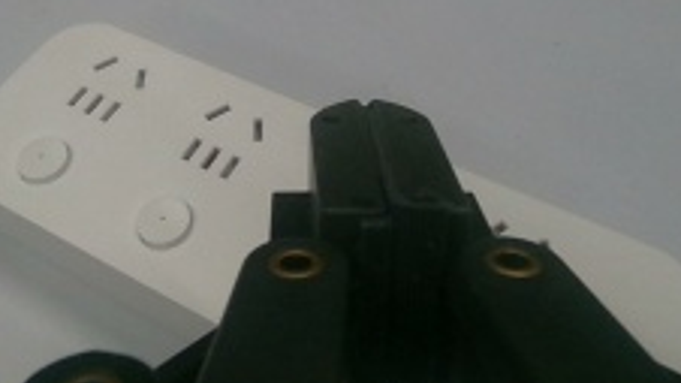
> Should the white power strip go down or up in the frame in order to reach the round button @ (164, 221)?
Down.
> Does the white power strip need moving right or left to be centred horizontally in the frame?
Right.
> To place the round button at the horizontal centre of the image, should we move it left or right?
Right.
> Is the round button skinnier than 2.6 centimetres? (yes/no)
Yes.
